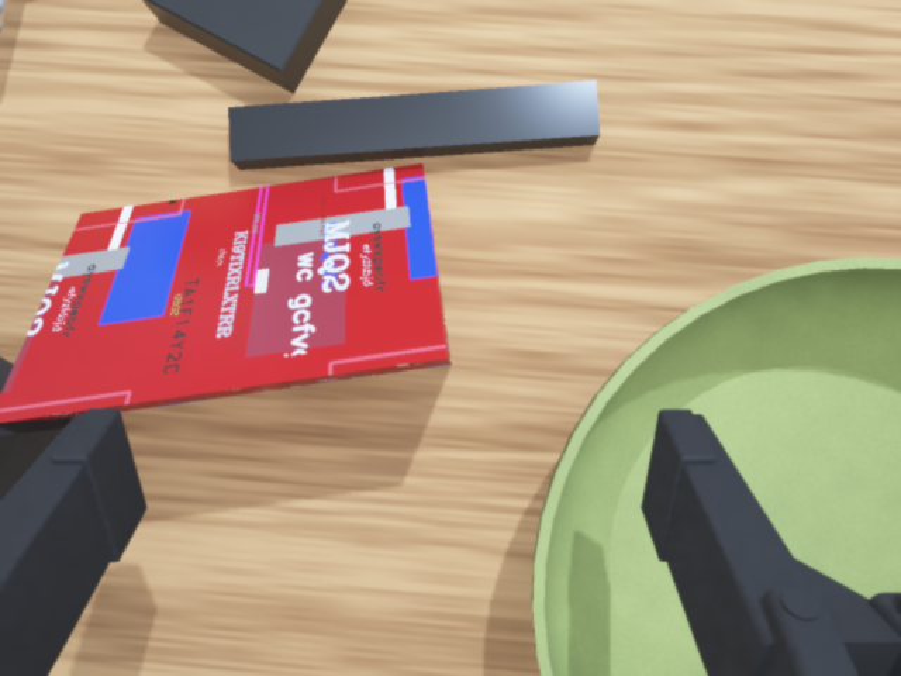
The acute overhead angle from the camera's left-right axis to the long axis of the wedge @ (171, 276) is 8 degrees.
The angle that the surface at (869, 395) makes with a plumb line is 90 degrees.
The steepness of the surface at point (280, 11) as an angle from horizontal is 0 degrees.
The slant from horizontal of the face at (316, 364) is 39 degrees.
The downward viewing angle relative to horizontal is 86 degrees.
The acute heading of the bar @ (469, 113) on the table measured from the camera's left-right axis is 4 degrees.
